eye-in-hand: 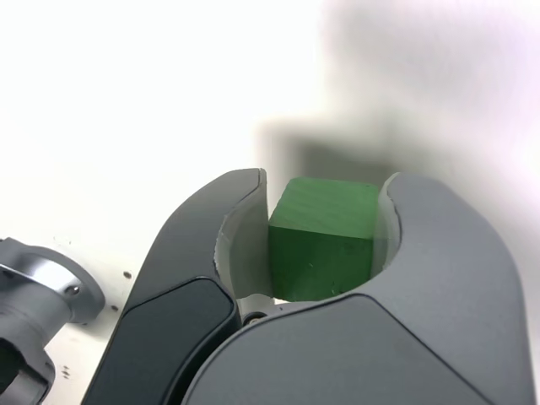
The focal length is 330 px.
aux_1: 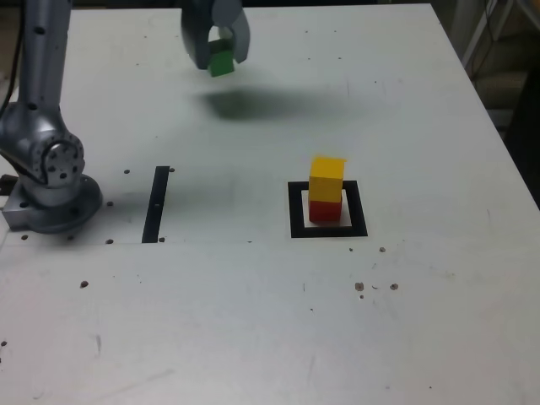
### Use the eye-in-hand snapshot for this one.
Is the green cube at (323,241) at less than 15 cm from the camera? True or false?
true

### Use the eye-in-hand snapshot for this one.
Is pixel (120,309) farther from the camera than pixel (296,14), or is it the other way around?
pixel (120,309)

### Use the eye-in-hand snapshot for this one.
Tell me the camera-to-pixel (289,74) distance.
18.0 cm

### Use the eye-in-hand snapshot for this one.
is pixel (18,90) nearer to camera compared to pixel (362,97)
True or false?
false

